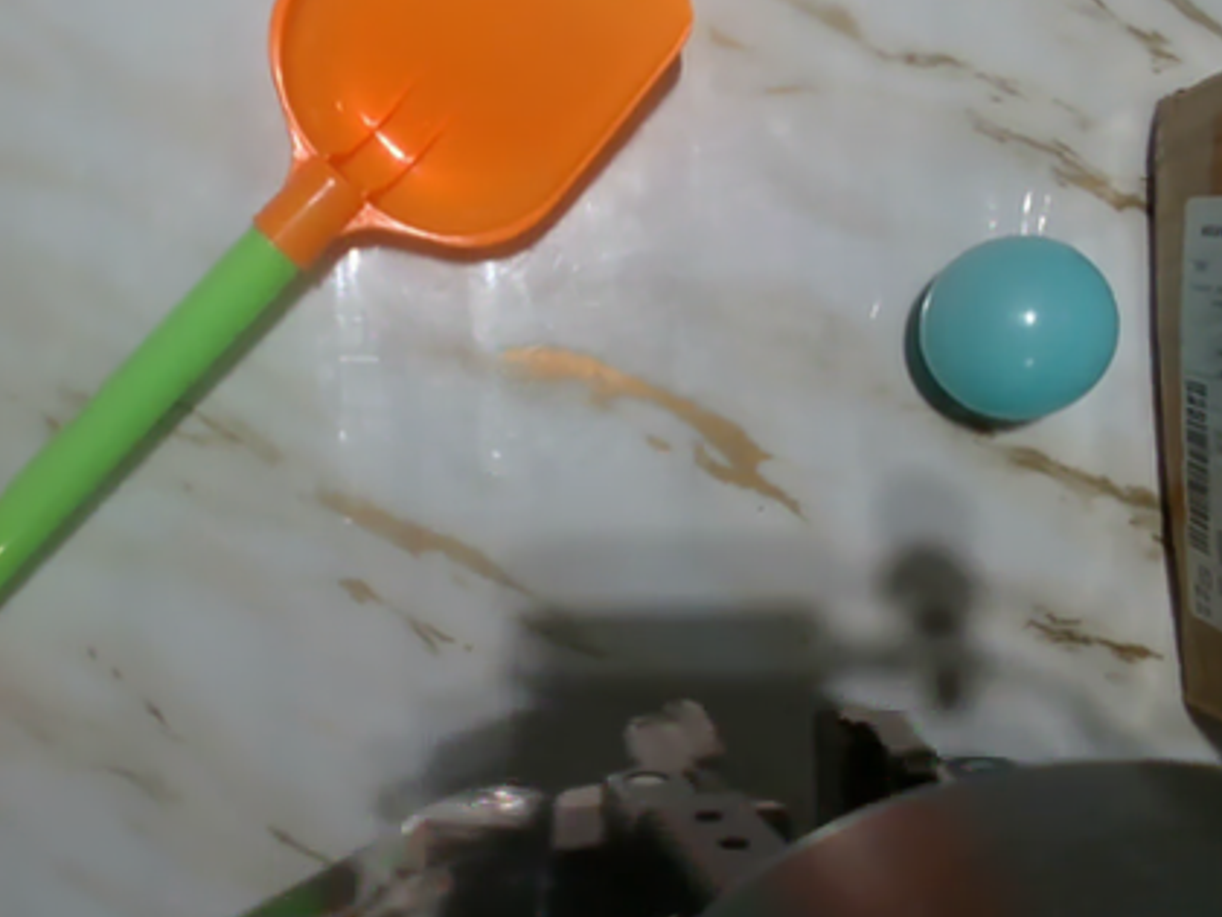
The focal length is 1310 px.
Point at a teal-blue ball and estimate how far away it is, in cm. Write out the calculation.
Position in the image: (1019, 312)
Edges: (949, 397), (1087, 259)
Span in the image = √((1087 - 949)² + (397 - 259)²) = 195 px
Actual span ≈ 5.5 cm
Distance from the camera = focal length × actual span / span in the image = 1310 × 5.5 / 195 = 36.9 cm
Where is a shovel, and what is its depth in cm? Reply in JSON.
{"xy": [475, 33], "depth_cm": 40.3}
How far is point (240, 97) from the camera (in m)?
0.42
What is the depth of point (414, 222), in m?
0.41
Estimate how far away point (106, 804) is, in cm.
43.0
